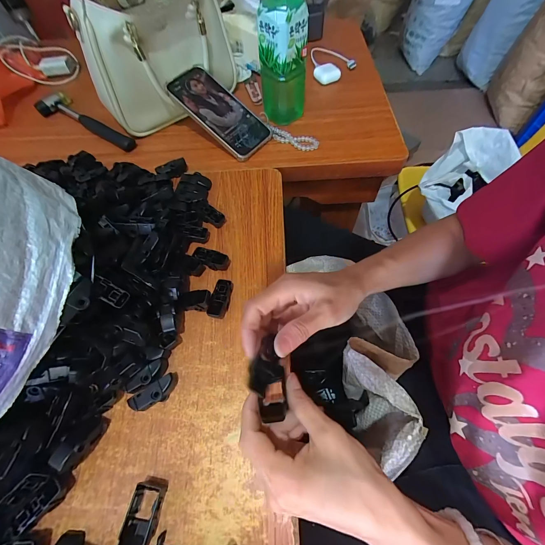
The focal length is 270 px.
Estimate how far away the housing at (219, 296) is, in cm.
31.6
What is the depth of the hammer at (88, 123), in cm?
50.0
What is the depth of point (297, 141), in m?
0.451
